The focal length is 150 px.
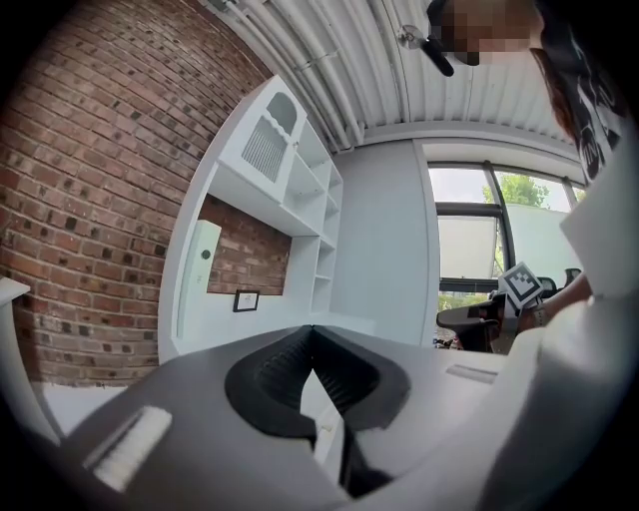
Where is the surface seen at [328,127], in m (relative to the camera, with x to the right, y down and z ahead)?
(0.148, -1.370, 1.350)

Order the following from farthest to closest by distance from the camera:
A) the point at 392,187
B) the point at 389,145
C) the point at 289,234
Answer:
1. the point at 389,145
2. the point at 392,187
3. the point at 289,234

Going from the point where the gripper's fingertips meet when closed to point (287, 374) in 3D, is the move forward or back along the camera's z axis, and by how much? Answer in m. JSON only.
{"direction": "back", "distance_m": 0.037}

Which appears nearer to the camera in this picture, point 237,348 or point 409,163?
point 237,348

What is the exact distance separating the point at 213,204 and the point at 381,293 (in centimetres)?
134.2

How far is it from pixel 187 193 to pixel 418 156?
205.0 centimetres

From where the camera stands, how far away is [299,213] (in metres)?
1.070

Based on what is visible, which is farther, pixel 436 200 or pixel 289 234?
pixel 436 200

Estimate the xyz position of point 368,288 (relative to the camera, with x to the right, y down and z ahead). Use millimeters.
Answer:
(468, 315, 1253)

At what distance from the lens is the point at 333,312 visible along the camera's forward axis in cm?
110.3

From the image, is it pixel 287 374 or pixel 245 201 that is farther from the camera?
pixel 245 201

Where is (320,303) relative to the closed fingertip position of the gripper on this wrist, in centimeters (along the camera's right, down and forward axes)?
(3.5, 34.2, 101.8)

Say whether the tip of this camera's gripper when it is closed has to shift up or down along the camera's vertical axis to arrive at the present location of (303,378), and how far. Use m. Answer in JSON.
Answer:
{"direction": "down", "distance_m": 0.037}

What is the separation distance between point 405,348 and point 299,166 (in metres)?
0.917

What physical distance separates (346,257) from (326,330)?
1339mm

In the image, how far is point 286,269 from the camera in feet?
3.792

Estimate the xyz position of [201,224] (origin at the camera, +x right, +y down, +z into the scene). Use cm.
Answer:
(-30.1, -7.7, 33.8)

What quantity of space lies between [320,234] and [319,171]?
0.536 m

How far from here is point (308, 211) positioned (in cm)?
103.9

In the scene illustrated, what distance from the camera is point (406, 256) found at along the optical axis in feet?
3.886

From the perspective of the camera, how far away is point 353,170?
1635 millimetres

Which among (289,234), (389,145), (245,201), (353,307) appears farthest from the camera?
(389,145)

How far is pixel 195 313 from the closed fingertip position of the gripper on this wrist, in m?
0.401

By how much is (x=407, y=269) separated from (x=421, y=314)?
0.392 meters

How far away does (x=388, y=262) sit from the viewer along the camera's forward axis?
1.236 metres

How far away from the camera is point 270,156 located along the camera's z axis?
0.537 meters

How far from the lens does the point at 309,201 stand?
3.466 feet
